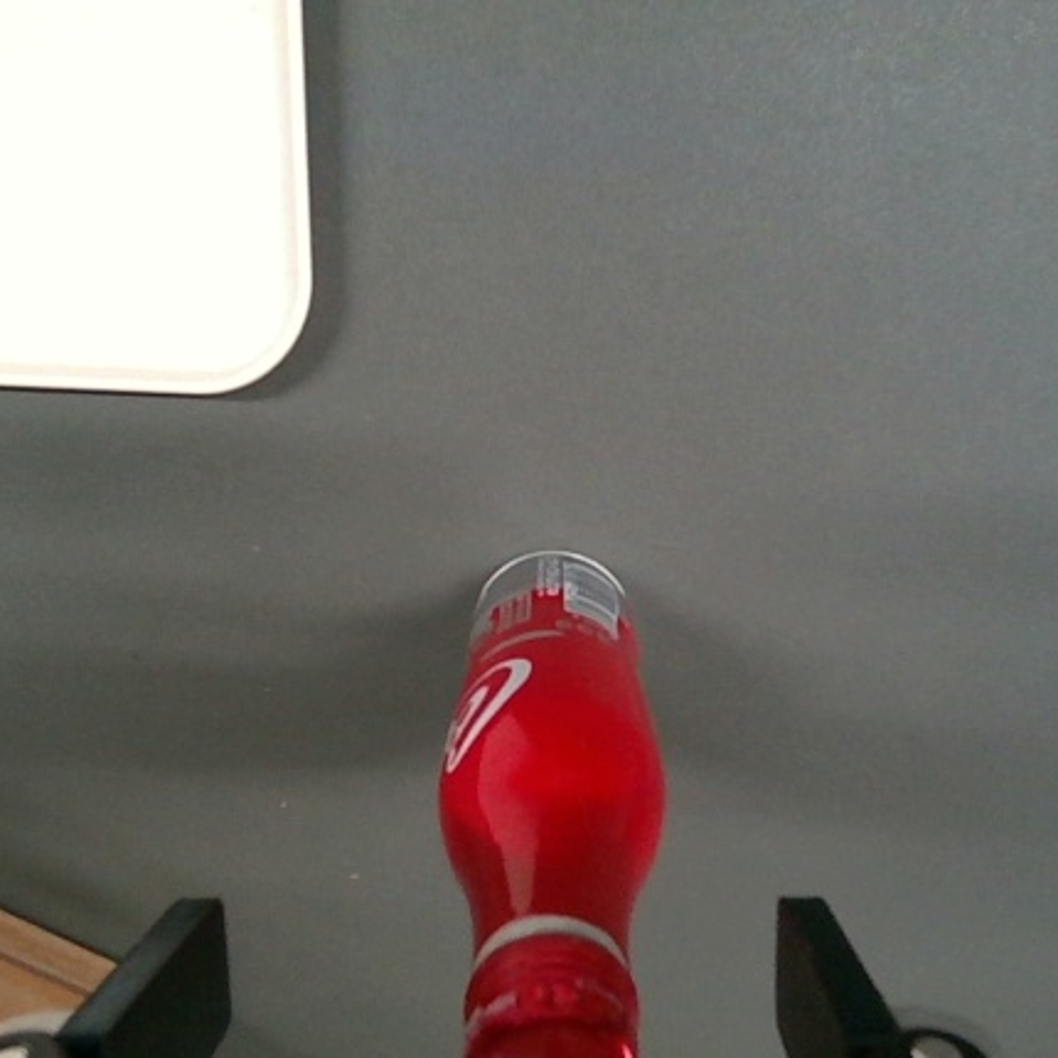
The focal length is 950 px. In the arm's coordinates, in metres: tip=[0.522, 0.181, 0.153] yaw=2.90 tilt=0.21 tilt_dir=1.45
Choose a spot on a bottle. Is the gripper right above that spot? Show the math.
Bottle: at (552, 776)
Where the gripper would land: (496, 816)
Offset right in the image ≈ 0.010 m
Offset up in the image ≈ 0.004 m
Image right, in the arm's axes = (cos(yaw), sin(yaw)) = (cos(2.90), sin(2.90)) = (-0.971, 0.239)
Image up, in the arm's axes = (-sin(yaw), cos(yaw)) = (-0.239, -0.971)
Move = offset right × image right + offset up × image up = 0.010 × (-0.971, 0.239) + 0.004 × (-0.239, -0.971) = (-0.011, -0.001) m
New position = tip + move = (0.522, 0.181) + (-0.011, -0.001) = (0.511, 0.180) m
Length of the move = √((-0.011)² + (-0.001)²) = 0.011 m
Lined up (within 0.02 m)? 0.011 < 0.02, so yes
